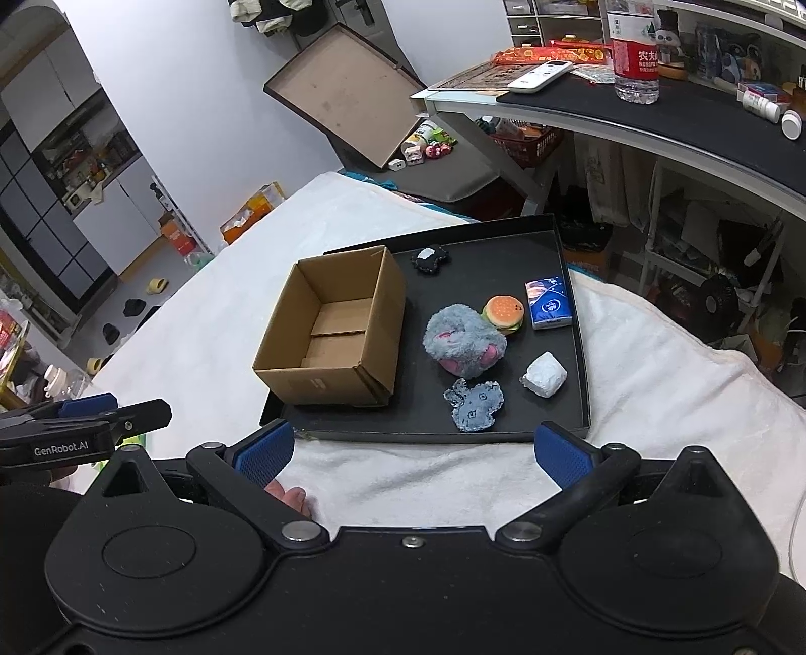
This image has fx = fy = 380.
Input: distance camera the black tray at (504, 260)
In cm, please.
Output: 55.7 centimeters.
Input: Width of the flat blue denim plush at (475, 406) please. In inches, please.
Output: 2.4 inches.
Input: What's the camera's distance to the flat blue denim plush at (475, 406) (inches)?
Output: 16.2 inches.
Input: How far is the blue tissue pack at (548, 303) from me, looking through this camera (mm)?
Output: 458 millimeters.
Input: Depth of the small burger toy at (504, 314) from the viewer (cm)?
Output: 45.7 centimeters.
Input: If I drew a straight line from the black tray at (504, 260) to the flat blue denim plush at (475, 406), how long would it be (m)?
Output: 0.251 meters.
